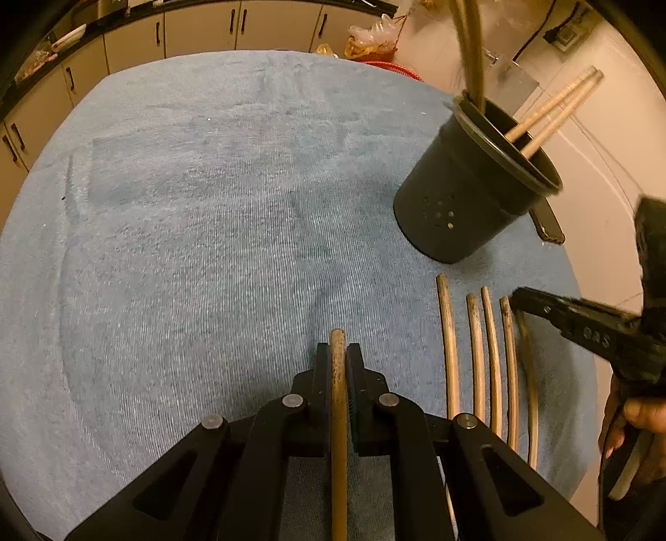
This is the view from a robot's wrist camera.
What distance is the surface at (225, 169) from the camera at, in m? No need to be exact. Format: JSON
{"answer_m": 0.15}
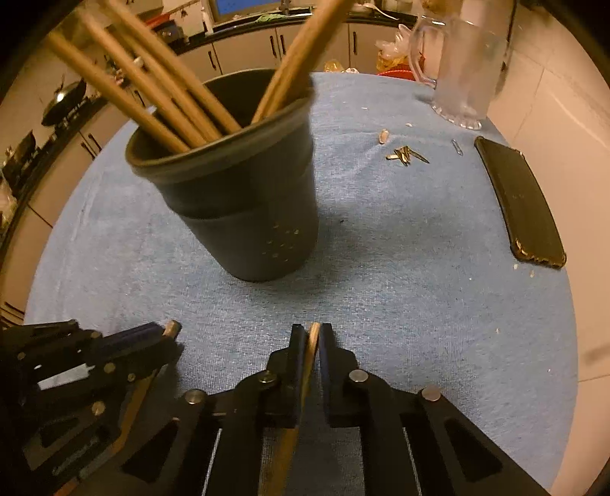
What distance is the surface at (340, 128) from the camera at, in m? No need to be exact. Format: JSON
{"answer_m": 0.20}
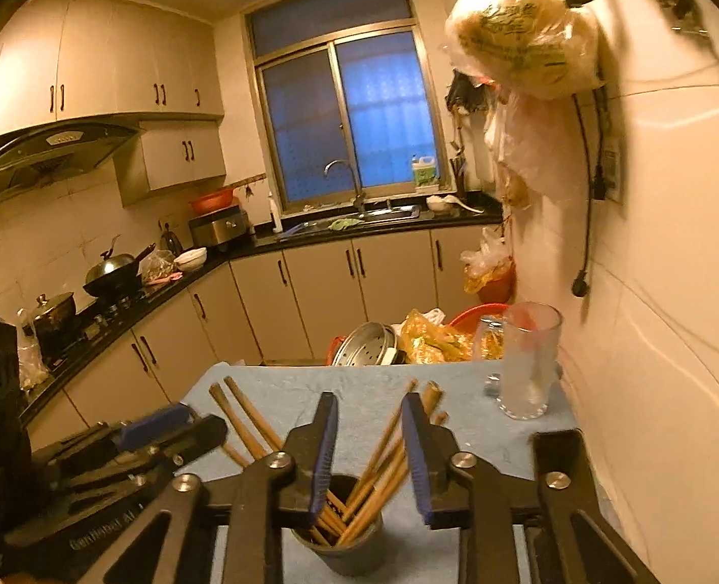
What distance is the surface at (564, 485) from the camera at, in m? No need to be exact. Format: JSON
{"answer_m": 0.06}
